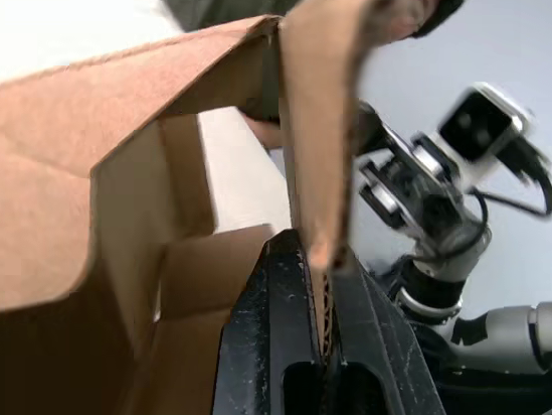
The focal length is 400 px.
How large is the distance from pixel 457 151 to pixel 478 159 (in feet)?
0.045

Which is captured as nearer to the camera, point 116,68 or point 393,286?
point 116,68

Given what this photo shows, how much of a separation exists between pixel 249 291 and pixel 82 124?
0.039 meters

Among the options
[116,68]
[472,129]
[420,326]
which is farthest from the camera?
[420,326]

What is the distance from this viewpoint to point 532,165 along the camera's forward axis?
26.3 centimetres

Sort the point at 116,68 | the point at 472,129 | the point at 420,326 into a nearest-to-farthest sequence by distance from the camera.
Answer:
the point at 116,68 → the point at 472,129 → the point at 420,326

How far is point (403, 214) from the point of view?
0.967ft

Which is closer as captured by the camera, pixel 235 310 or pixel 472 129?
pixel 235 310

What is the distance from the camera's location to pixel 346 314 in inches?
2.57

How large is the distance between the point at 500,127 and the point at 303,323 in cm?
24.6

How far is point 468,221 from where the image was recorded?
333 millimetres

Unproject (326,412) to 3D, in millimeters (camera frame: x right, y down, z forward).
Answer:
(8, 32, 62)

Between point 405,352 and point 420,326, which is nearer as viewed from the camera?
point 405,352

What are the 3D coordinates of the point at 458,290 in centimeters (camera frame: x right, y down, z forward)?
(18.0, 8.1, 39.3)

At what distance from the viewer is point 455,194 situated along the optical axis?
0.276 meters

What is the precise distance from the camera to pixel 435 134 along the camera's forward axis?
0.281 meters

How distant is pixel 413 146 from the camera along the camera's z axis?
283 millimetres

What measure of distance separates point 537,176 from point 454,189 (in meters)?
0.052

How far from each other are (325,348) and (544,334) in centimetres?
39.2

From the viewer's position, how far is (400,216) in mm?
296

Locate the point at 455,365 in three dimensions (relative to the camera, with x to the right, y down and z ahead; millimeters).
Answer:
(183, 160, 405)

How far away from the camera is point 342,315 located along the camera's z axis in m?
0.065

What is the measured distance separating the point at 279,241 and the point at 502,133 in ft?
0.758
